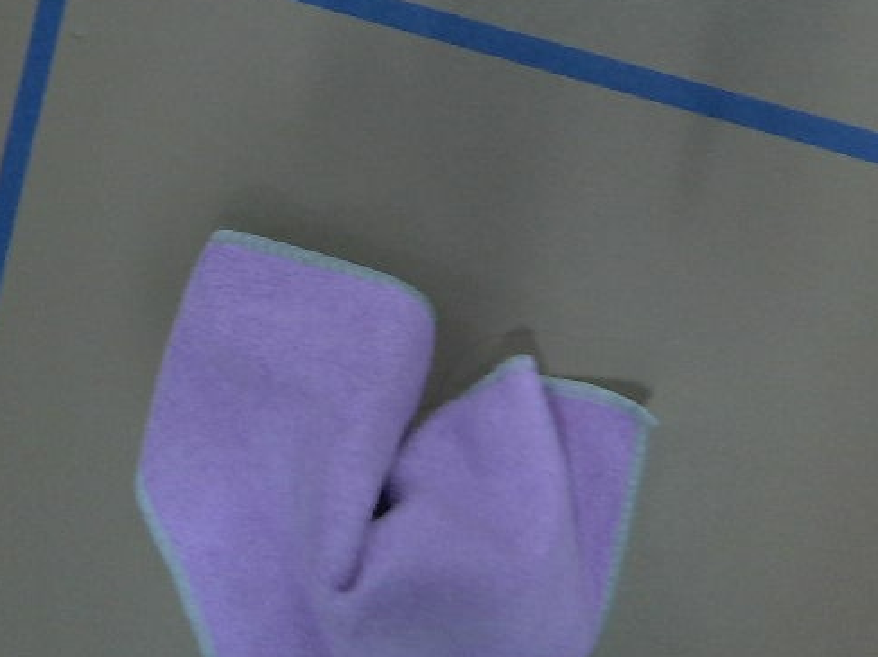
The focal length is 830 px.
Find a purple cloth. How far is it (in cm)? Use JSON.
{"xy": [471, 582], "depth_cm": 24.0}
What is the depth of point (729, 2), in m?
0.28
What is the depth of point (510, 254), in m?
0.29
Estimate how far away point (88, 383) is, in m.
0.31
